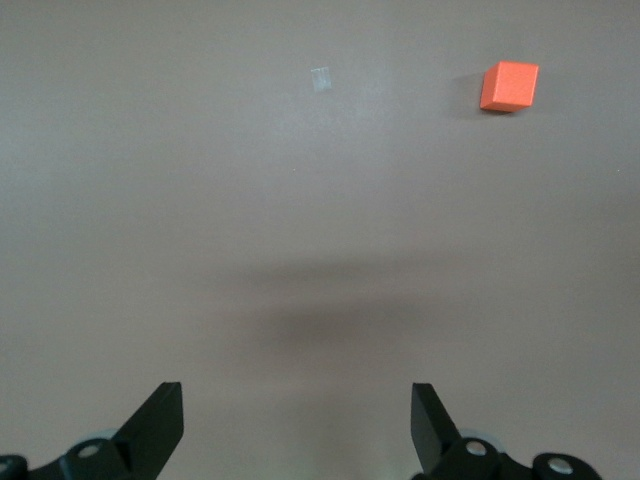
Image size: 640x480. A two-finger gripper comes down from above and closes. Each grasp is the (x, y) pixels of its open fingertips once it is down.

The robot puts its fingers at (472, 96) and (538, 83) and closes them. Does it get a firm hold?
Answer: Yes

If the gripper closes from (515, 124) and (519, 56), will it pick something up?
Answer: Yes

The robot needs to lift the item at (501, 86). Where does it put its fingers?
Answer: [[500, 123], [507, 55]]

